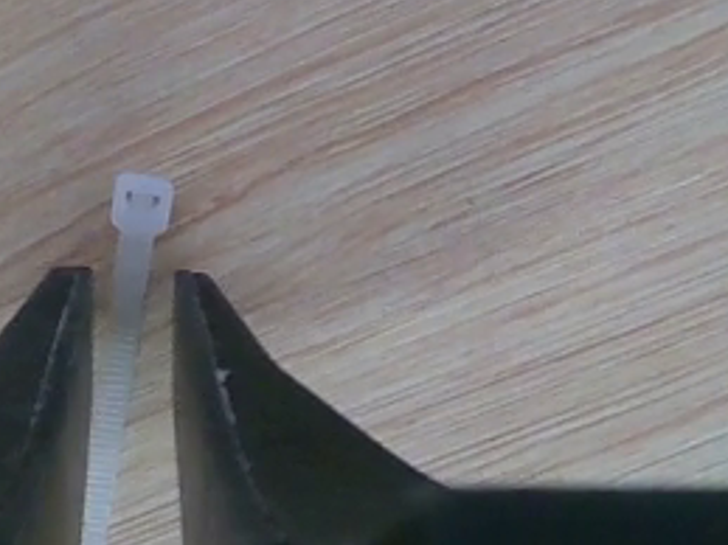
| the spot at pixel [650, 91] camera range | 0.16 m. |
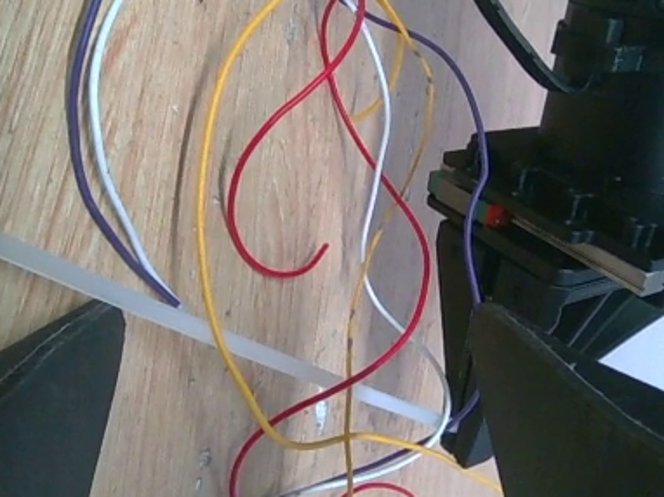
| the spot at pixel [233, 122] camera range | 0.19 m. |
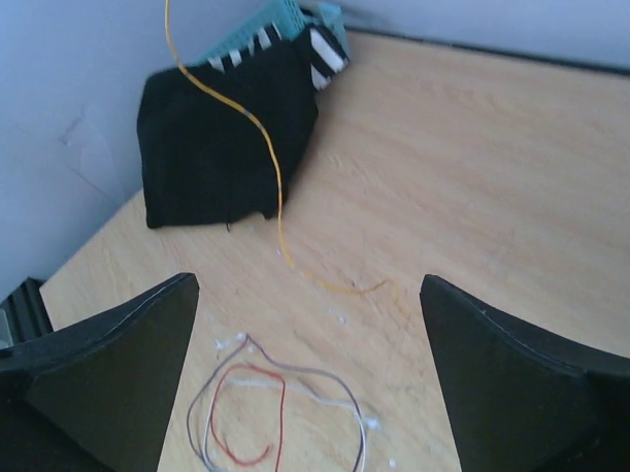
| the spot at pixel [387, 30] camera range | 0.71 m. |
